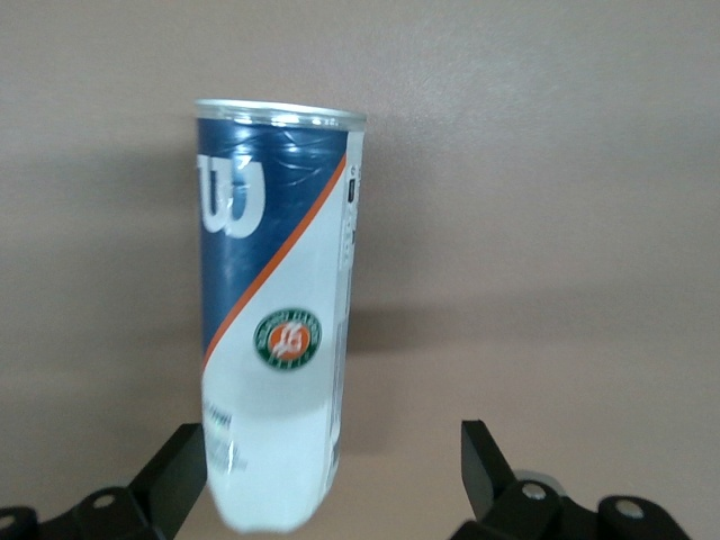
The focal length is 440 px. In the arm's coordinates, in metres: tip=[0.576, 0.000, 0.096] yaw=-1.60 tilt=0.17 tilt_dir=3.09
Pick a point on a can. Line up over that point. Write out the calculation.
Can: at (278, 163)
Where the gripper would land: (339, 367)
Offset right in the picture ≈ -0.020 m
Offset up in the picture ≈ 0.096 m
Picture right, in the arm's axes = (cos(yaw), sin(yaw)) = (cos(-1.60), sin(-1.60)) = (-0.029, -1.000)
Picture up, in the arm's axes = (-sin(yaw), cos(yaw)) = (1.000, -0.029)
Move = offset right * picture right + offset up * picture up = -0.020 * (-0.029, -1.000) + 0.096 * (1.000, -0.029) = (0.097, 0.017) m
Goal = tip + move = (0.576, 0.000) + (0.097, 0.017) = (0.673, 0.017) m
Length of the move = sqrt(0.097^2 + 0.017^2) = 0.098 m
Lined up before moving (within 0.02 m)? 0.098 >= 0.02, so no
